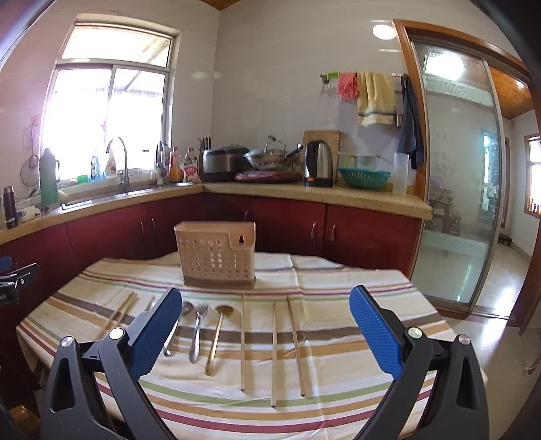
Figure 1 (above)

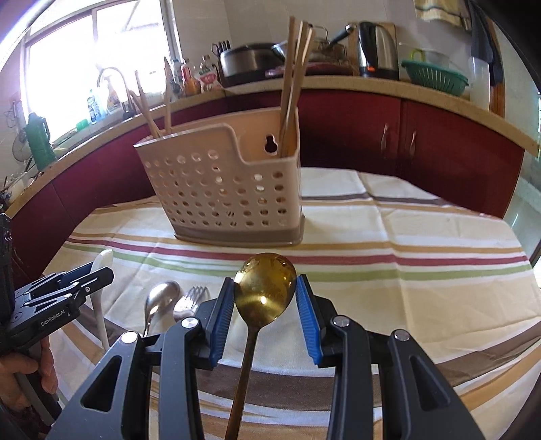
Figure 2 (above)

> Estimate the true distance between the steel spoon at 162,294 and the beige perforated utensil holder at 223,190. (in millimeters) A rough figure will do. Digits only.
133
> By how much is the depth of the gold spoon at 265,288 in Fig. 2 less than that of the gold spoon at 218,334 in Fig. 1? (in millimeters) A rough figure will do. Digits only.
219
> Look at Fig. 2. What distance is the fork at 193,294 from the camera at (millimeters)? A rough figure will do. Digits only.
206
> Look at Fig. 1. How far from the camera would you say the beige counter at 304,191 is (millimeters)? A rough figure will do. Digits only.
819
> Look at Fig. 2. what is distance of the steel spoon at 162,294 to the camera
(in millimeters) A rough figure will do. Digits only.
202
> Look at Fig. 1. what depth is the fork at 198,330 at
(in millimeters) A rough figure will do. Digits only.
339
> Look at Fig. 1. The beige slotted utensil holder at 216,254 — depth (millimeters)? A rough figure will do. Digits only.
459
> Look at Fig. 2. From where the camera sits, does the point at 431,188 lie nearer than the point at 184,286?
nope
